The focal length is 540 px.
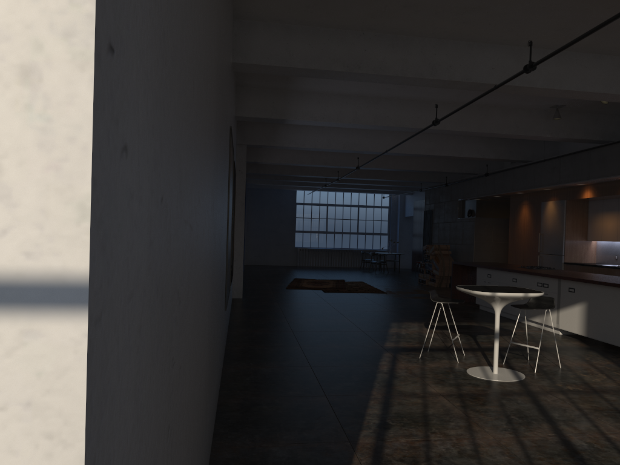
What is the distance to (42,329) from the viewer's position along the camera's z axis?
1.91ft

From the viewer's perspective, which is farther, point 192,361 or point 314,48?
point 314,48

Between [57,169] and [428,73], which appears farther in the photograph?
[428,73]

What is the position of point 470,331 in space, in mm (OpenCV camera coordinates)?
(2222, 1411, 8671)

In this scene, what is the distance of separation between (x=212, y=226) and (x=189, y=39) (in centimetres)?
163

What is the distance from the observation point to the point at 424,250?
58.1 feet

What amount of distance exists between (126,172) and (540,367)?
21.1 ft

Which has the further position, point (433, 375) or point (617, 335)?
point (617, 335)

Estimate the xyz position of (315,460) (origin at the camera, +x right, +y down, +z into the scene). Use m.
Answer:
(-0.11, 1.42, 3.52)

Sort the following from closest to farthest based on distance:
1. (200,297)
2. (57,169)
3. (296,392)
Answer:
(57,169), (200,297), (296,392)

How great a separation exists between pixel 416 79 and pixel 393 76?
0.31 m

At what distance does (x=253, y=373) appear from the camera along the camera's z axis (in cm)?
565

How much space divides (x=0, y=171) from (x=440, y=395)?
16.2ft

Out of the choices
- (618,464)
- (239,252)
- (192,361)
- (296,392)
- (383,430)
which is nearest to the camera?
(192,361)

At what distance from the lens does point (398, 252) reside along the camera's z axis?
25833 mm

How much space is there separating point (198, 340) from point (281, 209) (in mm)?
23183

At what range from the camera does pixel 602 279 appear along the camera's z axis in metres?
7.85

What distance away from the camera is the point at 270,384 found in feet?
17.3

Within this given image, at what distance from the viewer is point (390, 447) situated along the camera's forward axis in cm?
379

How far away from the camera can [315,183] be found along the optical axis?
21880 millimetres

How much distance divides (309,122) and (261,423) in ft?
20.9

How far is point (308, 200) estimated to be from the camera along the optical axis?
25559 mm

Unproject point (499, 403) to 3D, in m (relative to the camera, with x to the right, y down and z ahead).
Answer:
(1.51, 1.45, 4.88)
